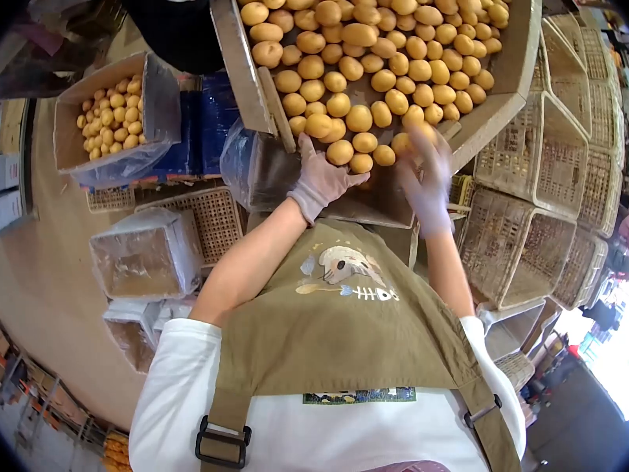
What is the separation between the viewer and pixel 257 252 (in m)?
0.343

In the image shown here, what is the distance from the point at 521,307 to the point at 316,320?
93.7cm

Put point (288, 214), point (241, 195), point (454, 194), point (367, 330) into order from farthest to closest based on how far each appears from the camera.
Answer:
point (454, 194), point (241, 195), point (288, 214), point (367, 330)

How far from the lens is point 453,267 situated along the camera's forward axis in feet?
1.100

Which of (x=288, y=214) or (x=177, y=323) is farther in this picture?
(x=288, y=214)

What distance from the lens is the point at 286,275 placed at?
1.156 ft

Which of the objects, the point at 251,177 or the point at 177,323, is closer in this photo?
the point at 177,323

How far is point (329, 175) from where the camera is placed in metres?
0.412

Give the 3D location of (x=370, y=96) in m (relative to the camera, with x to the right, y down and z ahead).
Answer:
(0.110, -0.276, 0.415)

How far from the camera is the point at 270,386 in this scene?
163 millimetres

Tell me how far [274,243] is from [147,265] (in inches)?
32.95

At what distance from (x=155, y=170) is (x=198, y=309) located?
2.298 feet

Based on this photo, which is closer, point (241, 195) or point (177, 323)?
point (177, 323)

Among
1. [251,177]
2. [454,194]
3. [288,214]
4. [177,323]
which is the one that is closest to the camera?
[177,323]

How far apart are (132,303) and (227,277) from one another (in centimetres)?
89.1

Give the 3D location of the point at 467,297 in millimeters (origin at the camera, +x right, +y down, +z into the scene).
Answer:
(251, 101, 333)

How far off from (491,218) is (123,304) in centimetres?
152.5

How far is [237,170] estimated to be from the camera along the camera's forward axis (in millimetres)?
530

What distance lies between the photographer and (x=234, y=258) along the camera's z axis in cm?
33.2

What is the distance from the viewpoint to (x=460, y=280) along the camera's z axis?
1.098ft

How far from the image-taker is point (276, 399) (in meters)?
0.157

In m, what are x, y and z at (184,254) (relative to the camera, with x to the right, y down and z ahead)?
(-0.472, 0.066, 0.792)

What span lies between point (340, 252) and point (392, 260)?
0.115 meters
